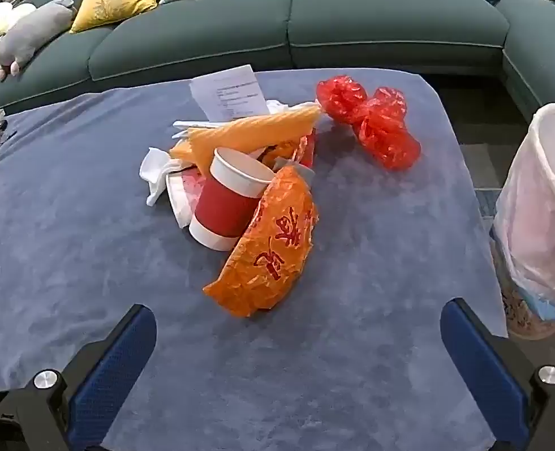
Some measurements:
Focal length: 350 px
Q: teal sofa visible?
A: yes
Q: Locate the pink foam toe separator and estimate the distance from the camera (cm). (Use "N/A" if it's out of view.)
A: N/A
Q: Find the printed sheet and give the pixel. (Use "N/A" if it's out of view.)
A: <229, 95>
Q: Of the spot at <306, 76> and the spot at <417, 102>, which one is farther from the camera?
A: the spot at <306, 76>
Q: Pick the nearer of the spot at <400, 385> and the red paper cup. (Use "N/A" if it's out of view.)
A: the spot at <400, 385>
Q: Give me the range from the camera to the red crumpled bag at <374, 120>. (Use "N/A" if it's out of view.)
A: 35 cm
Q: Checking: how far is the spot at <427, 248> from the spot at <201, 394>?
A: 26 cm
